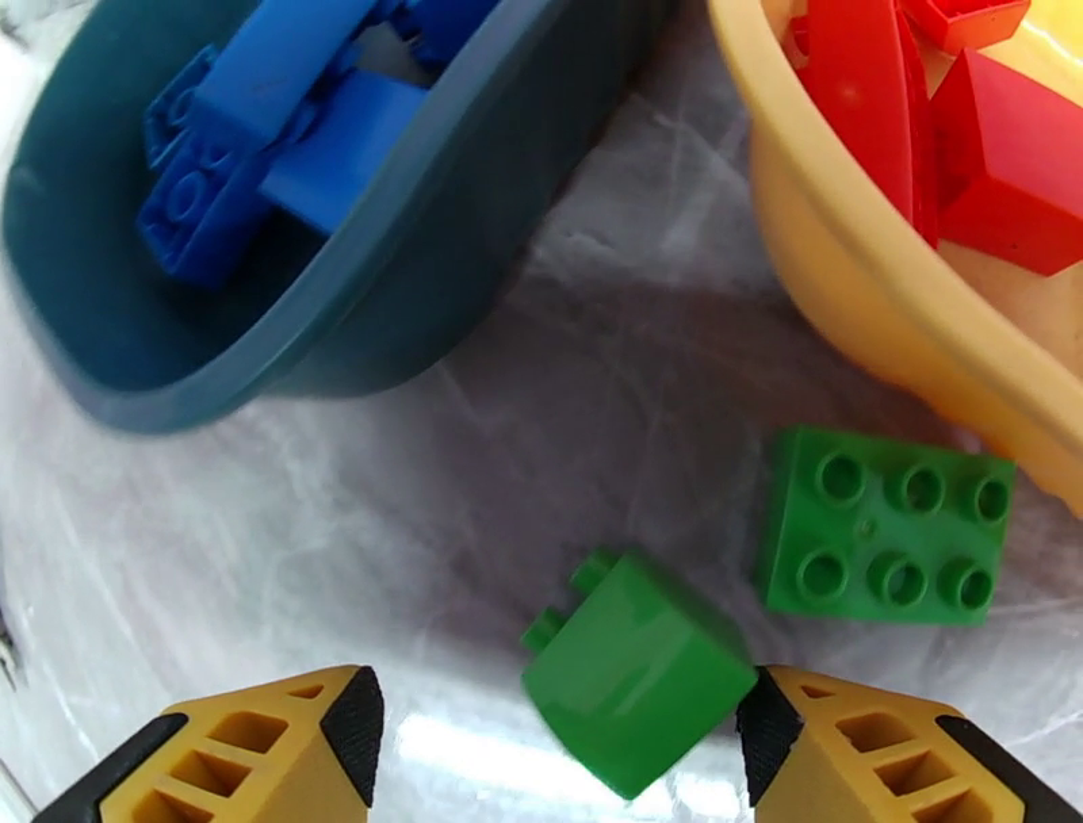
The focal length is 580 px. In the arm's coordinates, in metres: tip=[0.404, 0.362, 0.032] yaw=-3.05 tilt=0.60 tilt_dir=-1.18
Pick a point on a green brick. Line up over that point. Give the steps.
Green brick: at (636, 684)
Where the gripper would land: (568, 700)
Gap right in the image: about 0.012 m
Gap up in the image: about 0.006 m
Image right, in the arm's axes = (cos(yaw), sin(yaw)) = (cos(-3.05), sin(-3.05)) = (-0.996, -0.091)
Image up, in the arm's axes = (-sin(yaw), cos(yaw)) = (0.091, -0.996)
Move = gap right * image right + gap up * image up = 0.012 * (-0.996, -0.091) + 0.006 * (0.091, -0.996) = (-0.011, -0.007) m
Target = tip + move = (0.404, 0.362) + (-0.011, -0.007) = (0.393, 0.355) m
Distance to move = sqrt((-0.011)^2 + (-0.007)^2) = 0.013 m
Lined up before moving (within 0.02 m)? 0.013 < 0.02, so yes
